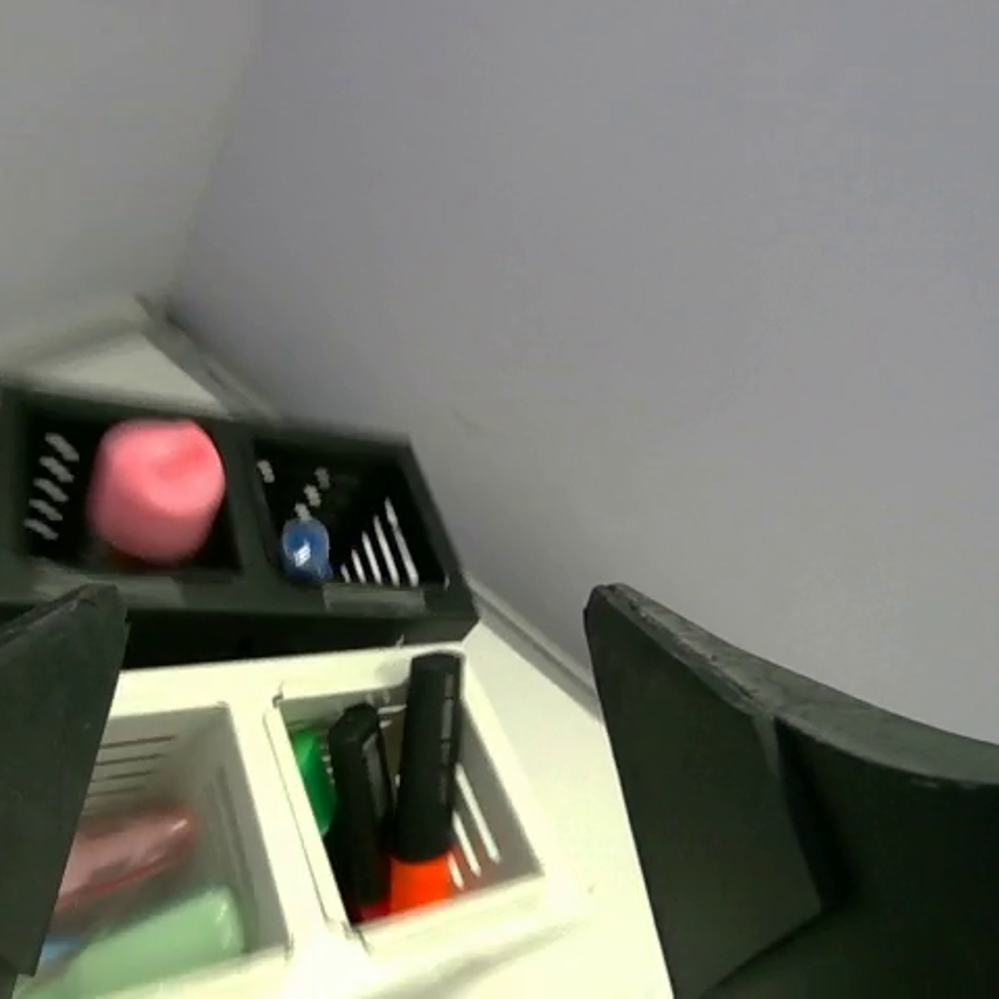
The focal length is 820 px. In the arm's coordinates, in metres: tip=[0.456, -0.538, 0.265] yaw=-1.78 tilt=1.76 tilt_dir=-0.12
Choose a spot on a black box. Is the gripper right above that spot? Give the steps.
Black box: at (227, 604)
Where the gripper would land: (145, 933)
Offset right in the picture ~ -0.002 m
Offset up in the picture ~ 0.101 m
Picture right, in the arm's axes = (cos(yaw), sin(yaw)) = (cos(-1.78), sin(-1.78)) = (-0.208, -0.978)
Picture up, in the arm's axes = (-sin(yaw), cos(yaw)) = (0.978, -0.208)
Move = offset right * picture right + offset up * picture up = -0.002 * (-0.208, -0.978) + 0.101 * (0.978, -0.208) = (0.099, -0.019) m
Target = tip + move = (0.456, -0.538) + (0.099, -0.019) = (0.555, -0.557) m
Distance to move = sqrt(0.099**2 + (-0.019)**2) = 0.101 m
Lined up (within 0.02 m)? 0.101 >= 0.02, so no
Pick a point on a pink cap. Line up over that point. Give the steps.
Pink cap: at (159, 479)
Where the gripper would land: (145, 933)
Offset right in the picture ~ -0.039 m
Offset up in the picture ~ 0.122 m
Picture right, in the arm's axes = (cos(yaw), sin(yaw)) = (cos(-1.78), sin(-1.78)) = (-0.208, -0.978)
Picture up, in the arm's axes = (-sin(yaw), cos(yaw)) = (0.978, -0.208)
Move = offset right * picture right + offset up * picture up = -0.039 * (-0.208, -0.978) + 0.122 * (0.978, -0.208) = (0.127, 0.013) m
Target = tip + move = (0.456, -0.538) + (0.127, 0.013) = (0.583, -0.525) m
Distance to move = sqrt(0.127**2 + 0.013**2) = 0.128 m
Lined up before the move (within 0.02 m)? 0.128 >= 0.02, so no
